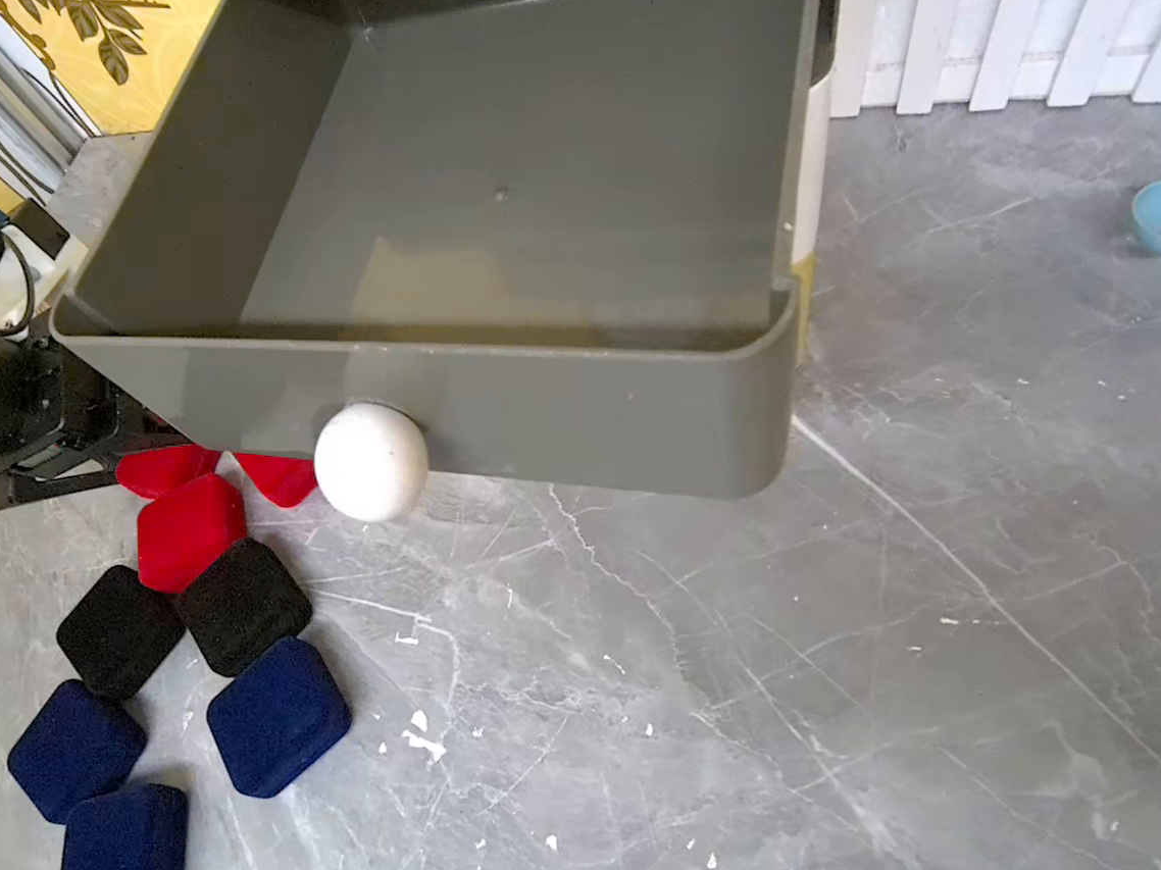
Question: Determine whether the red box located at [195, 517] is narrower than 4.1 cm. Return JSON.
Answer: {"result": false}

